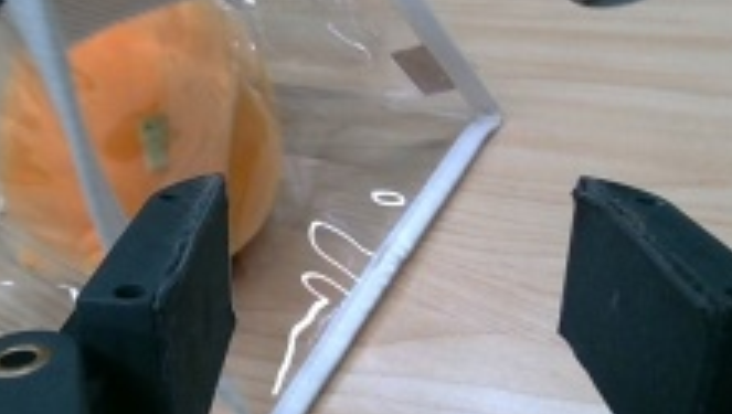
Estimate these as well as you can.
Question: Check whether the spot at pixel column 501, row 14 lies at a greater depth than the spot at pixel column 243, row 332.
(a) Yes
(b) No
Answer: (a) Yes

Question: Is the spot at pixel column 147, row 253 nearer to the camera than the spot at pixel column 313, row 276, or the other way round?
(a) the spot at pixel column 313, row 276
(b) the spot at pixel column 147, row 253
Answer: (b) the spot at pixel column 147, row 253

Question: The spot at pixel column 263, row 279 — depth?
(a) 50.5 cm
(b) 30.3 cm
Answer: (b) 30.3 cm

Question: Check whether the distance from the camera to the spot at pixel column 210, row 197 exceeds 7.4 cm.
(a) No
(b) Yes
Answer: (b) Yes

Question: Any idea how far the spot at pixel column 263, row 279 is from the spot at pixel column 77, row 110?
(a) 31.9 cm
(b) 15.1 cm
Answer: (b) 15.1 cm

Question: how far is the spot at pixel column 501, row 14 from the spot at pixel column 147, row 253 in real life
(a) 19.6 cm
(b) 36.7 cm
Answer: (b) 36.7 cm

